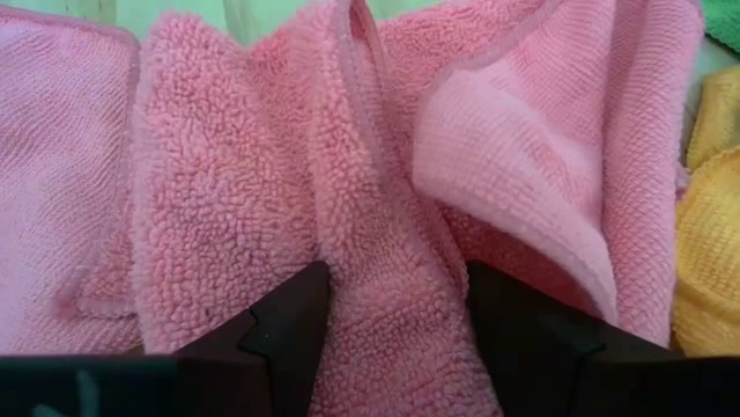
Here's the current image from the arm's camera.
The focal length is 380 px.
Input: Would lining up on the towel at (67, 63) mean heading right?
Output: no
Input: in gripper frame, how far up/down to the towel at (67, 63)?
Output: Shift 5.8cm up.
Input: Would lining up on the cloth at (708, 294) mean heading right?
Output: yes
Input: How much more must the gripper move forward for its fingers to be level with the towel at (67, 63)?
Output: 5.8cm from the fingertips.
